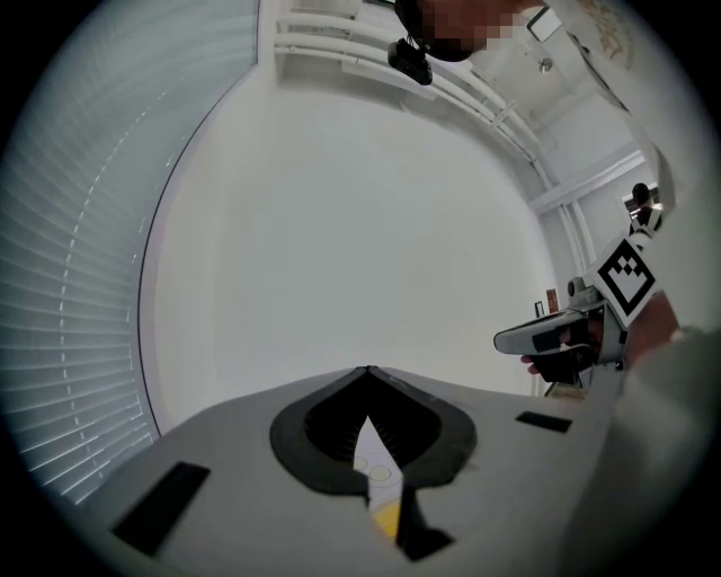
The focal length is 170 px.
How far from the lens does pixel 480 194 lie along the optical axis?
996mm

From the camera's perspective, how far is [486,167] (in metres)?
1.150

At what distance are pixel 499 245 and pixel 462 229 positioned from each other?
0.381 meters

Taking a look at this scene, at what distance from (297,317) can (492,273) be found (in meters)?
1.046

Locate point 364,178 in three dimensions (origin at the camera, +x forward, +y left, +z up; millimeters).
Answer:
(704, -7, 500)

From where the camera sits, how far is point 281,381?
474mm

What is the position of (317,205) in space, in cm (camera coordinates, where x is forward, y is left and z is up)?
(61.3, 17.8, 31.8)

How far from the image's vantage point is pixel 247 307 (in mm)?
485

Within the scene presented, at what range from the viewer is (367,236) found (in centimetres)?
65.4

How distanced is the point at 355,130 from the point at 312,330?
1073 millimetres

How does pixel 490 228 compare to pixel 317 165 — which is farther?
pixel 490 228

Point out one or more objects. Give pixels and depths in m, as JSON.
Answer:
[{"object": "plain white wall", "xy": [362, 224], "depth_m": 0.656}]

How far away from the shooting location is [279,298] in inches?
20.53

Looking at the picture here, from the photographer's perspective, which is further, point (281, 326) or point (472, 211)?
point (472, 211)

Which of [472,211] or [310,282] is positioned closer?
[310,282]

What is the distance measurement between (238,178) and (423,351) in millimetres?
1033

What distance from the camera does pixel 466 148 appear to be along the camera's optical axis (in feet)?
3.684

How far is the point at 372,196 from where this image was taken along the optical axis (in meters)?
0.697
